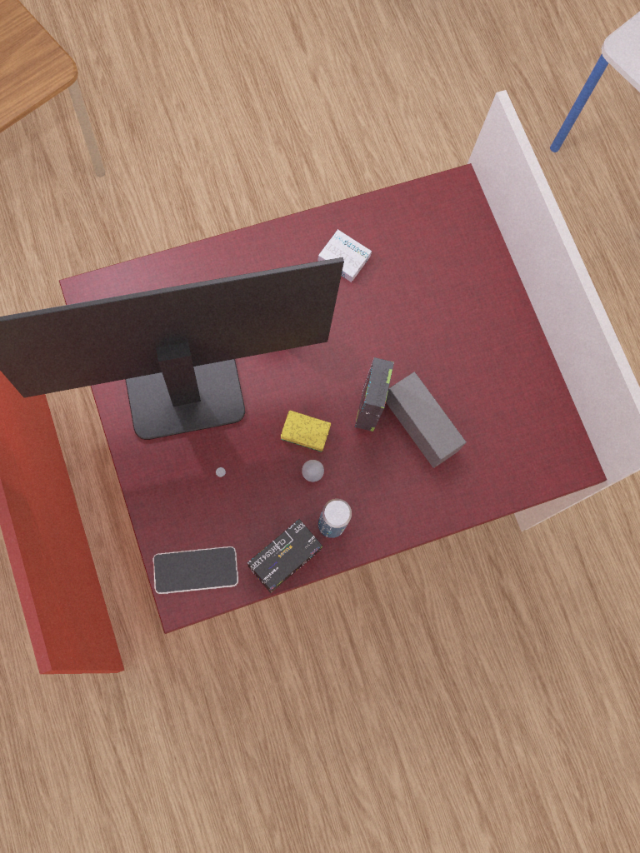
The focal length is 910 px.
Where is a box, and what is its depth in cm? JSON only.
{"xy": [350, 253], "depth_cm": 187.6}
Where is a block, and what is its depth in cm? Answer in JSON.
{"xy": [424, 420], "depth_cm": 173.9}
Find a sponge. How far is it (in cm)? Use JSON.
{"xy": [305, 431], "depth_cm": 177.1}
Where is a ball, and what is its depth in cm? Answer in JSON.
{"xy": [312, 471], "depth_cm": 173.5}
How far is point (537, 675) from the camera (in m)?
2.323
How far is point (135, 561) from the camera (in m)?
2.333
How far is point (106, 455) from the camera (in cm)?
239.9
